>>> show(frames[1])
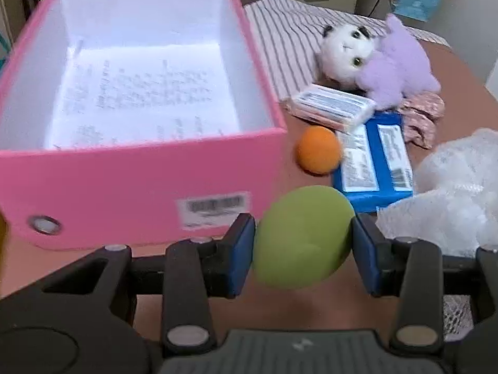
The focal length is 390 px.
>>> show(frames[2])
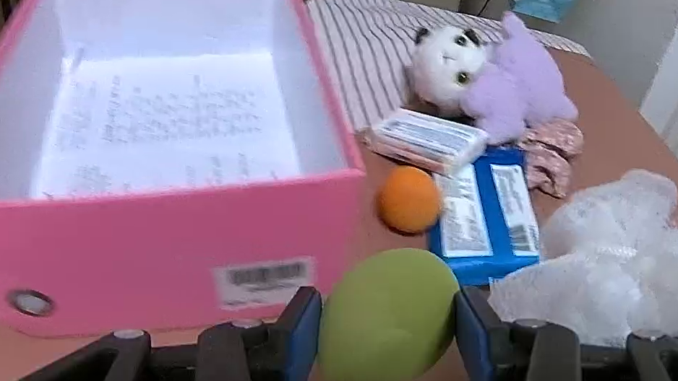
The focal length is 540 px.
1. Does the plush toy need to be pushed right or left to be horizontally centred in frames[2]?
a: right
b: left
b
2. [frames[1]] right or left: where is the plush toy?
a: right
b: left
a
